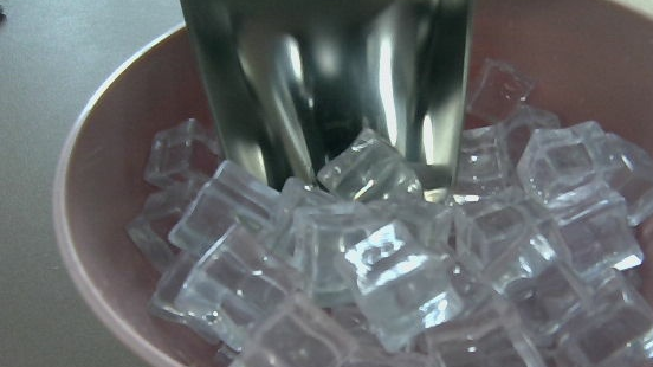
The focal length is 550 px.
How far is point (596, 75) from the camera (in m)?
0.21
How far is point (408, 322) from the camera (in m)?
0.15
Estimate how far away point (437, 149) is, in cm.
19.5
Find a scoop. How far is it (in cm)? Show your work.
Pixel: (311, 60)
Opposite edges: (205, 88), (464, 88)
Size in the image = 464 - 205 = 259 px
Actual size ≈ 8.6 cm
Depth = focal length * actual size / size in the image = 550 * 8.6 / 259 = 18.3 cm
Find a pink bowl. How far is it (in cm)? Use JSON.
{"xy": [608, 65], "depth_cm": 20.9}
